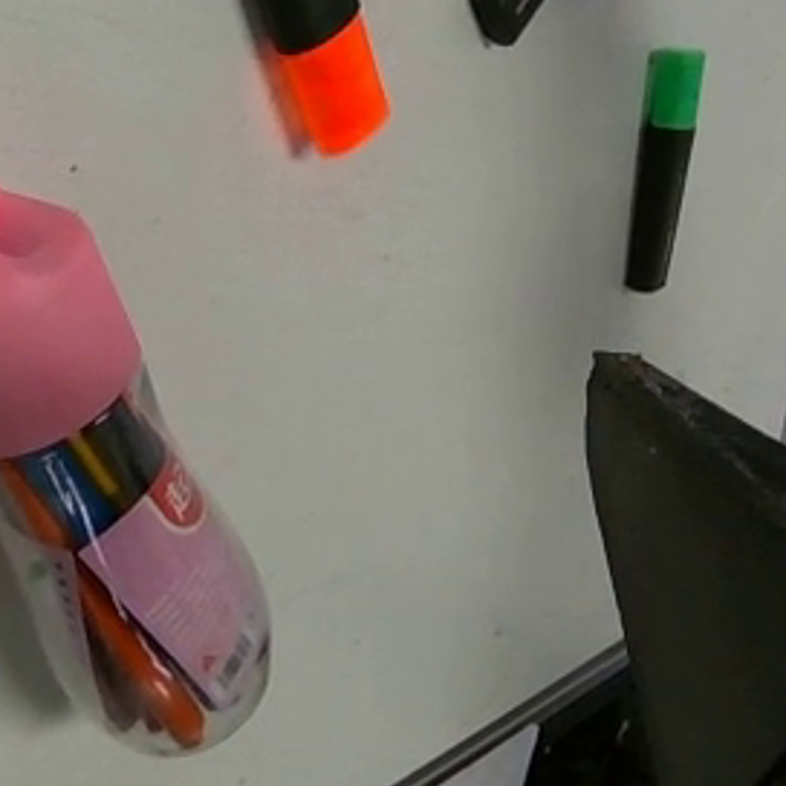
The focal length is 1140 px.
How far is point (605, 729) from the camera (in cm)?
55.9
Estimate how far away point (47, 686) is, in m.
0.27
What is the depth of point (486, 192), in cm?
38.6
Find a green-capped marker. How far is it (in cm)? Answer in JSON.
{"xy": [677, 67], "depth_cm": 46.9}
